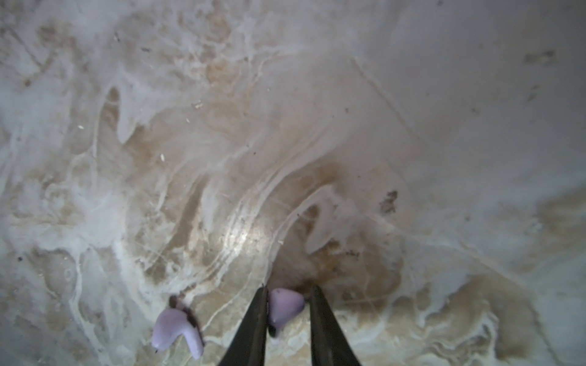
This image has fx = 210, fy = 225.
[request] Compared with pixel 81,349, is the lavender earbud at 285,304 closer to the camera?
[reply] Yes
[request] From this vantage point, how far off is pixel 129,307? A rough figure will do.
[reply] About 12 cm
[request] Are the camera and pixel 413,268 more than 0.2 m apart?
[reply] No
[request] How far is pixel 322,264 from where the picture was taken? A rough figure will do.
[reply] About 9 cm
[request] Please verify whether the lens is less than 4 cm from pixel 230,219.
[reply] No
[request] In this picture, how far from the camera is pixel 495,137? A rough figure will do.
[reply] About 7 cm
